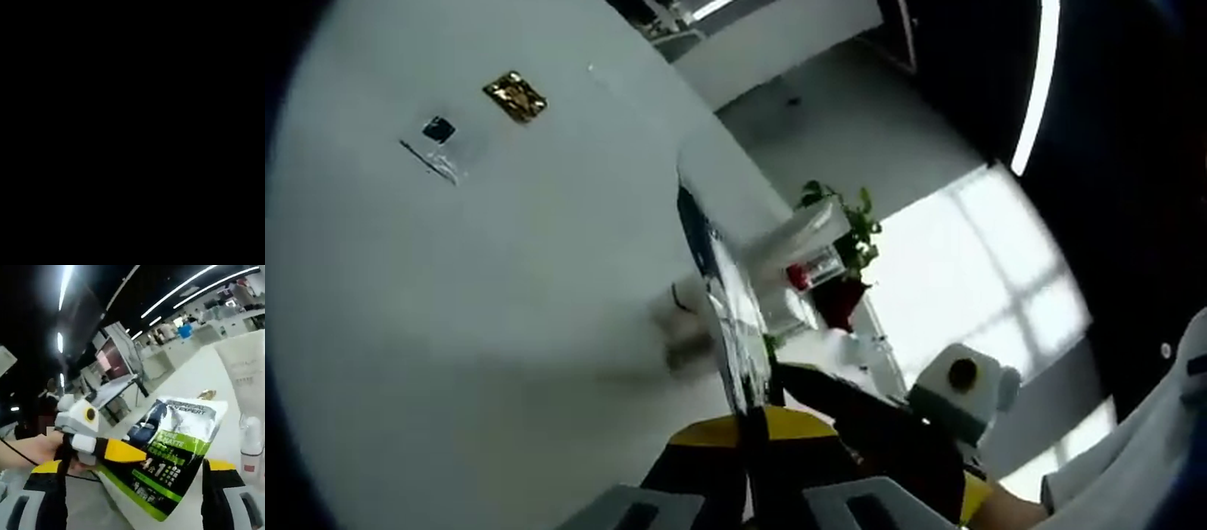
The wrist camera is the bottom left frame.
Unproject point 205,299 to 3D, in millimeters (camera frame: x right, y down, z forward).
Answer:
(2551, -3468, 3301)

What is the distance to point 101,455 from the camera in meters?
0.154

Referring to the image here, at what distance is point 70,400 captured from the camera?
243 millimetres

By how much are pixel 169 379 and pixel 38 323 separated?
9.120ft

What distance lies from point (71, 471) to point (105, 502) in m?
0.134

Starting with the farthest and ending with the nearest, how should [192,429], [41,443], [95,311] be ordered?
[95,311] → [41,443] → [192,429]

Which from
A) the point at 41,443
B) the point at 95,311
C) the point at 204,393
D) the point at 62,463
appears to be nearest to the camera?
the point at 62,463

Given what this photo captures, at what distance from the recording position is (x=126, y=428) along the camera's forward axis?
21.36 inches

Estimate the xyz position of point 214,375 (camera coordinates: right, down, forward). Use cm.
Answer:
(33.0, -9.0, 46.7)

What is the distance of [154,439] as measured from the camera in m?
0.153

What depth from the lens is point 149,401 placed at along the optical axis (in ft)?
2.168

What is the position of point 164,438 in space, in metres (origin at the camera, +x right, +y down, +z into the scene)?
(0.037, 0.046, 0.146)

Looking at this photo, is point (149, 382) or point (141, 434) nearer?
point (141, 434)

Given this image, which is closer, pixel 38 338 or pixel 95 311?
pixel 95 311

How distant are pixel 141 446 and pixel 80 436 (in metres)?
0.082

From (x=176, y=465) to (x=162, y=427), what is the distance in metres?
0.053

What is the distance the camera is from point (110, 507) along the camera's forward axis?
0.222m

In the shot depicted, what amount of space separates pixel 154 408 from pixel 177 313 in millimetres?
5380

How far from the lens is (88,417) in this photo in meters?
0.237

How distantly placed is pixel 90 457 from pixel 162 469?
9.9 cm

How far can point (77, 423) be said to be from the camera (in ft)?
0.704

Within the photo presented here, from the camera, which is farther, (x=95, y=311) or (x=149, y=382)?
(x=149, y=382)

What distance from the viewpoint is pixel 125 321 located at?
14.743 ft
